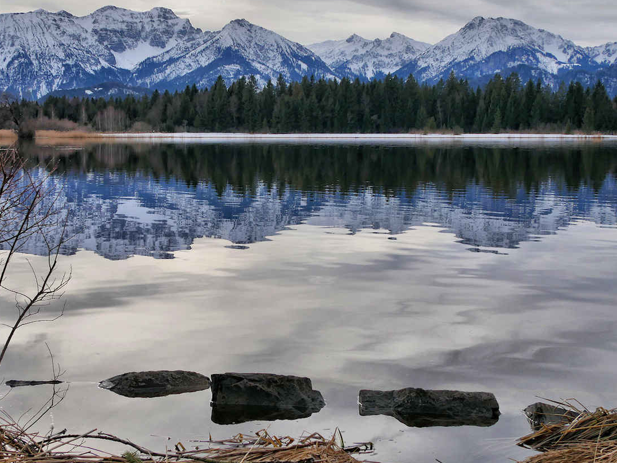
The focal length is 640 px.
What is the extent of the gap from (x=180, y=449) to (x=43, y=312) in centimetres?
549

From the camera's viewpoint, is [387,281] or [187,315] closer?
[187,315]

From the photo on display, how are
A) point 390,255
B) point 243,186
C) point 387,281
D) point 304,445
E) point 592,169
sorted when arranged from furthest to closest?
point 592,169
point 243,186
point 390,255
point 387,281
point 304,445

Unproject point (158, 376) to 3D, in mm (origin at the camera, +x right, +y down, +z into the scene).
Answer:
(-1823, 1758, 7754)

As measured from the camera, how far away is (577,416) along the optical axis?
22.2ft

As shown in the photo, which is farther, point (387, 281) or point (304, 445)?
point (387, 281)

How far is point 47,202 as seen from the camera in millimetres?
24138

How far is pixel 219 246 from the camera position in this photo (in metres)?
17.0

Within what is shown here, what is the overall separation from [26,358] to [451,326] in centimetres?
641

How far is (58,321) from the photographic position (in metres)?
10.1

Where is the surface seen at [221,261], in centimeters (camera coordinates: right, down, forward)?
(-205, 70, 1510)

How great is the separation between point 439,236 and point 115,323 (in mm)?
11216

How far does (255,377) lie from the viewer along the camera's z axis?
24.8ft

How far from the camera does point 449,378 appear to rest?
848 cm

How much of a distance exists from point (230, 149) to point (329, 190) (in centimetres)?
4470

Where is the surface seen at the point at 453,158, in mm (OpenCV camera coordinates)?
(13038, -6615, 58802)

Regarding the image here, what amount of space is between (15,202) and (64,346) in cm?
306

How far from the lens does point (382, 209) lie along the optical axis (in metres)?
24.6

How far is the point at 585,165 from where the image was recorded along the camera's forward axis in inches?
1984

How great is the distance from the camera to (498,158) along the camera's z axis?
58.4 m

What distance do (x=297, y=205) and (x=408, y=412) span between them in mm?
18426

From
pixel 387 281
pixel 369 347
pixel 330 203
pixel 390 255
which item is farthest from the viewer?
pixel 330 203

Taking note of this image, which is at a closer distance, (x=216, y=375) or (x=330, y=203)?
(x=216, y=375)
